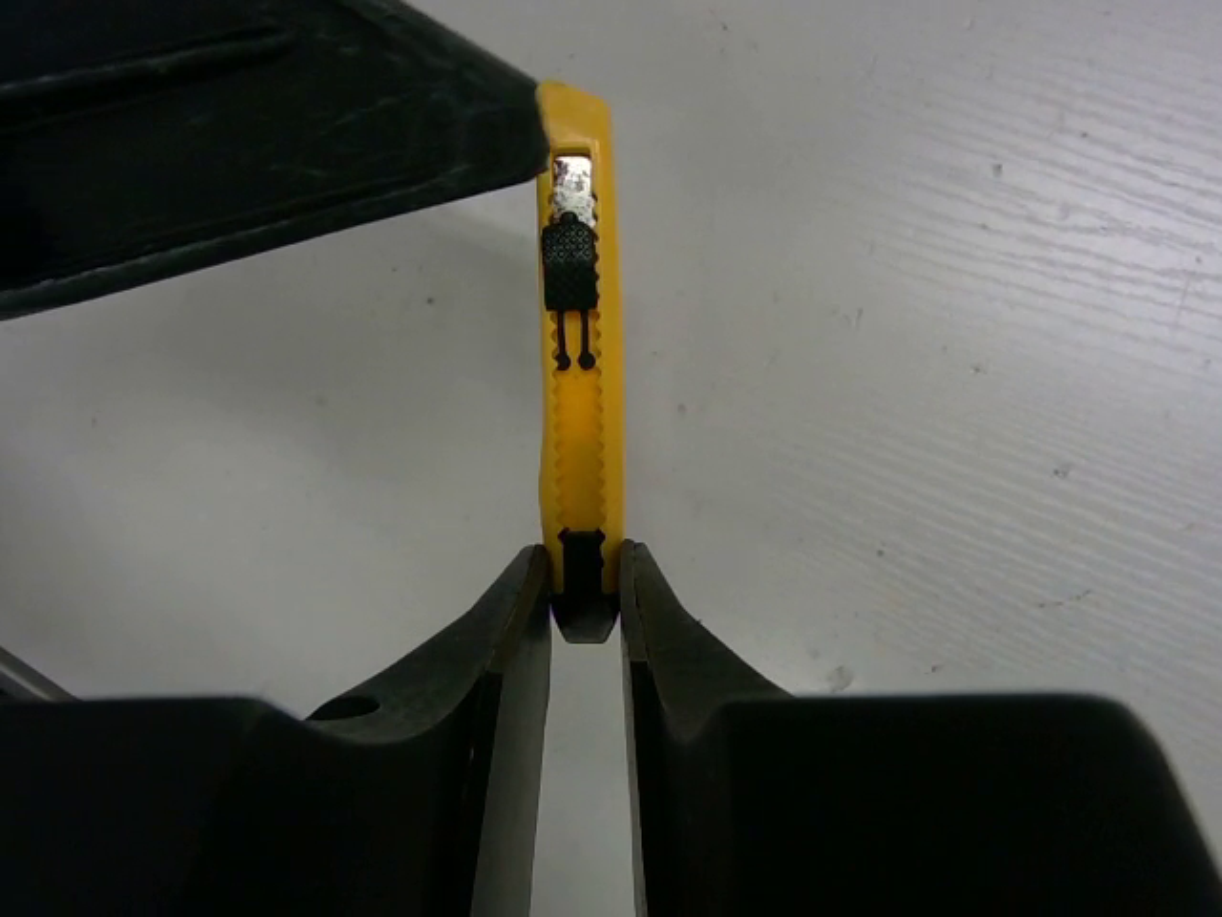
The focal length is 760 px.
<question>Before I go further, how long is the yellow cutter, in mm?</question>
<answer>101 mm</answer>
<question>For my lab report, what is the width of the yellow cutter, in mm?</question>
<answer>14 mm</answer>
